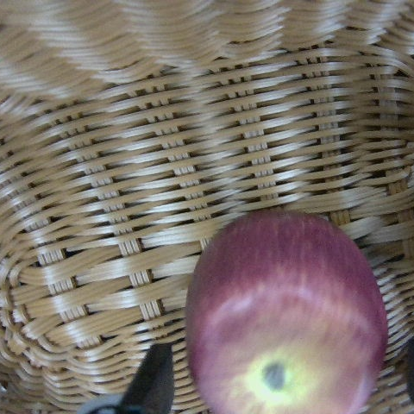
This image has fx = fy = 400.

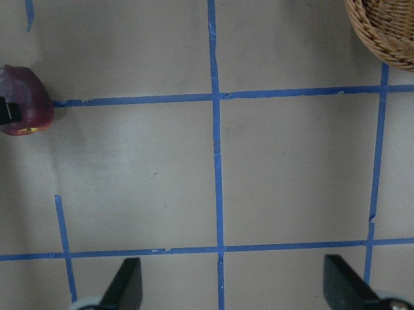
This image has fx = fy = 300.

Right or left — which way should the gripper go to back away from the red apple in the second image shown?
Right.
